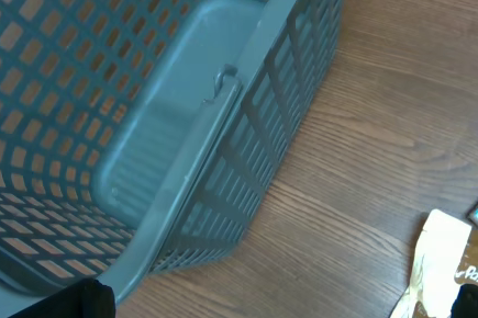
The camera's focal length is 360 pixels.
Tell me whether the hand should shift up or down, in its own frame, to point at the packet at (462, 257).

down

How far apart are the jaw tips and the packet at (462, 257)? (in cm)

32.4

